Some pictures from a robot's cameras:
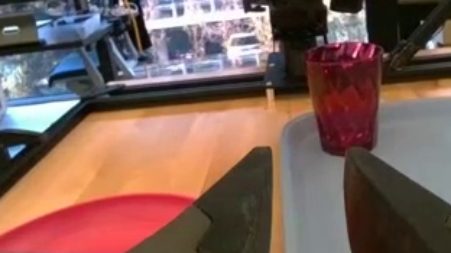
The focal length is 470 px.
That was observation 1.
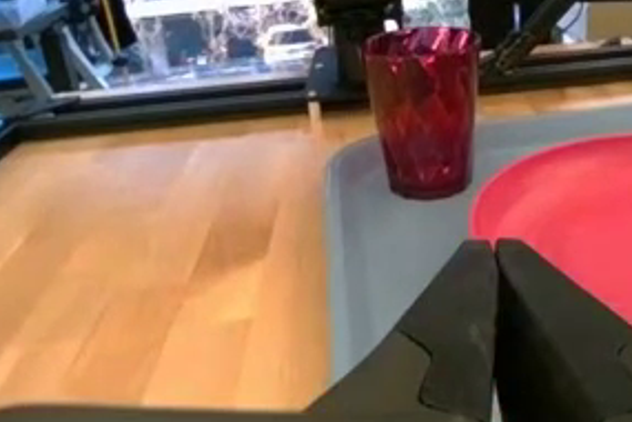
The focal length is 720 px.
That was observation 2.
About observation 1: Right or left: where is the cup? Right
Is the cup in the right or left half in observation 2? Right
